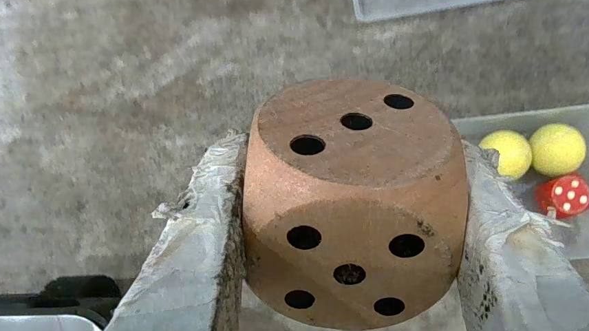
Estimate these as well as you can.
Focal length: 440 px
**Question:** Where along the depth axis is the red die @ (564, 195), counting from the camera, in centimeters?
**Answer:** about 52.5 centimeters

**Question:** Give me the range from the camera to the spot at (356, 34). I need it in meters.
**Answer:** about 0.633 meters

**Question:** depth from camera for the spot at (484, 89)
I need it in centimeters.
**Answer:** about 60.4 centimeters

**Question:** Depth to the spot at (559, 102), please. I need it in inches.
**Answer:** about 23.3 inches

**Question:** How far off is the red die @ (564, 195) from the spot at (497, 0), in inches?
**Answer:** about 11.1 inches

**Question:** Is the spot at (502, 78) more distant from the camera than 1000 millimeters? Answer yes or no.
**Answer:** no

